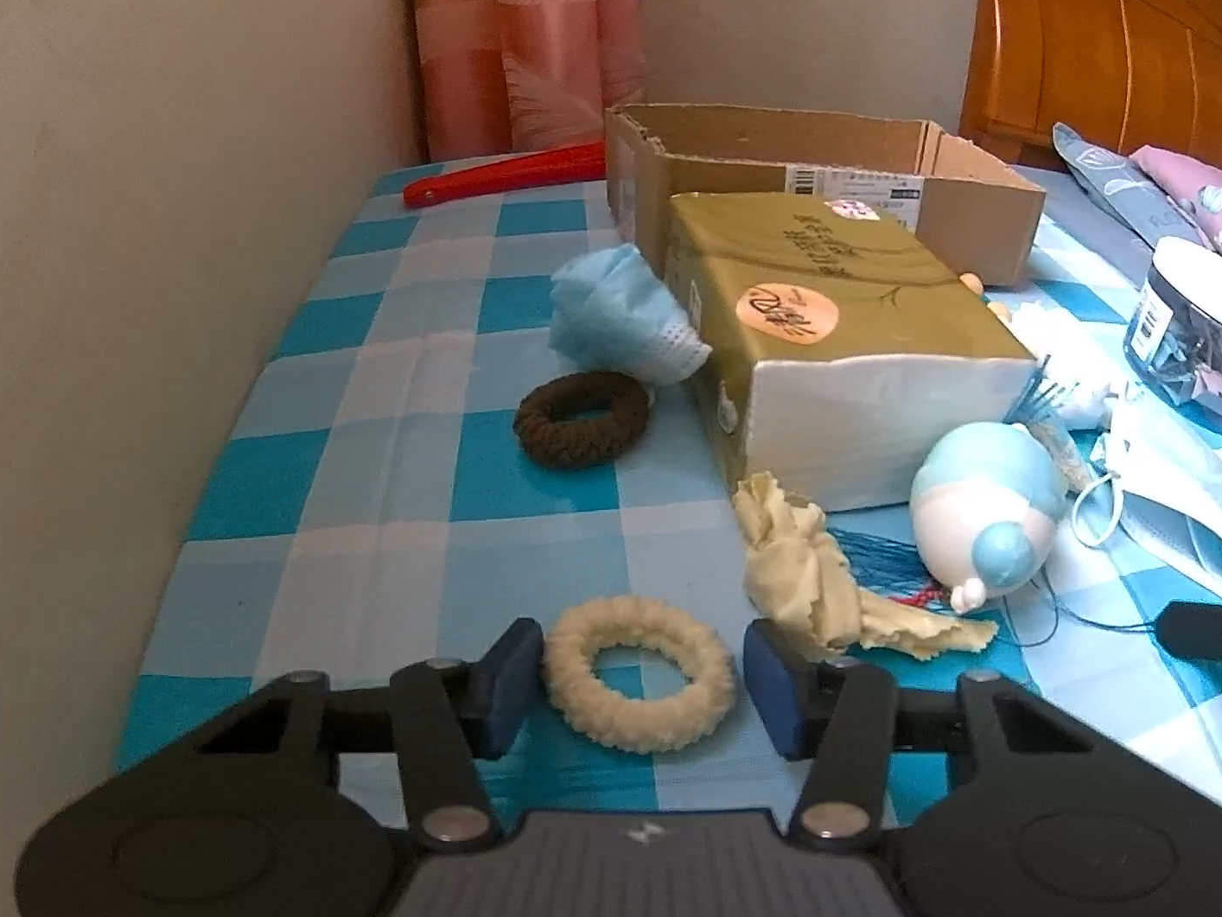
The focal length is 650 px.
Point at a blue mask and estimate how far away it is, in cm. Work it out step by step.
Pixel: (616, 315)
Endpoints: (566, 263), (661, 384)
Apparent size = sqrt((661 - 566)^2 + (384 - 263)^2) = 154 px
Real size ≈ 4.9 cm
Depth = focal length * real size / apparent size = 650 * 4.9 / 154 = 20.7 cm
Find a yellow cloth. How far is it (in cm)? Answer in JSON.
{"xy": [798, 581], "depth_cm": 15.5}
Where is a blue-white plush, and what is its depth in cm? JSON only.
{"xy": [986, 491], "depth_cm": 15.4}
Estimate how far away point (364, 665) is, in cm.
16.3
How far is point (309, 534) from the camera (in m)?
0.197
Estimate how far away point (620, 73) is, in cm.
58.4
